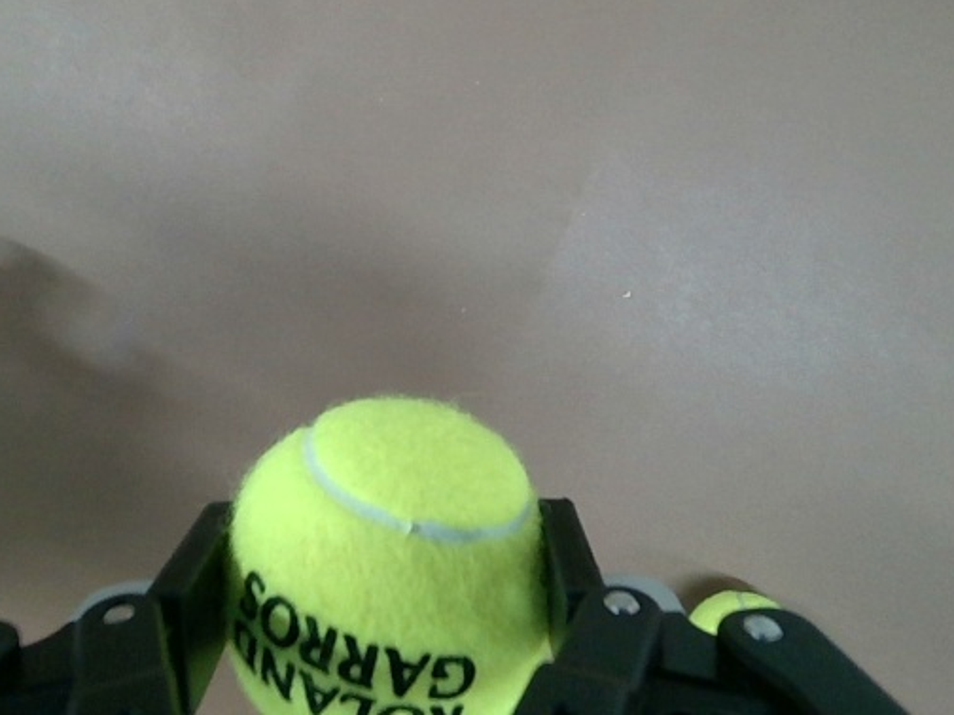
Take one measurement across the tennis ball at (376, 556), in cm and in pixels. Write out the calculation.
True span ~ 5.4 cm
Opposite edges: (231, 556), (540, 556)
Span in pixels = 540 - 231 = 309 px
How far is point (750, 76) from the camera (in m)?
0.467
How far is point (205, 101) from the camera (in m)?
0.520
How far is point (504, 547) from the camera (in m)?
0.124
